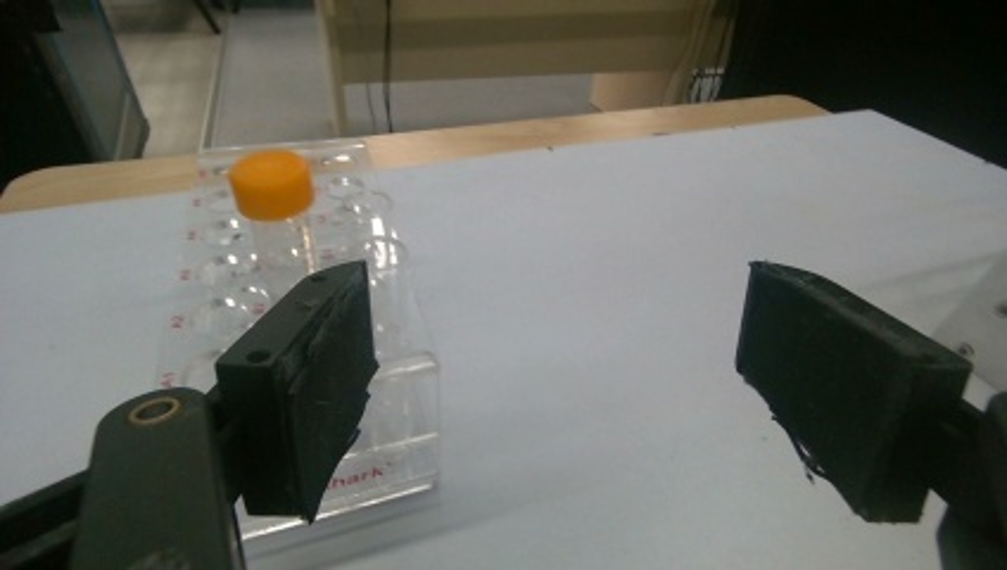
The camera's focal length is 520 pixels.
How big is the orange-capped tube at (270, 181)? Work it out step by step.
True size ~ 2.0 cm
Edge pixels: (270, 150), (270, 219)
Size in pixels = 219 - 150 = 69 px
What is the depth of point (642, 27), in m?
1.588
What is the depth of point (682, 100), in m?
1.750
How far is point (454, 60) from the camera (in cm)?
148.9
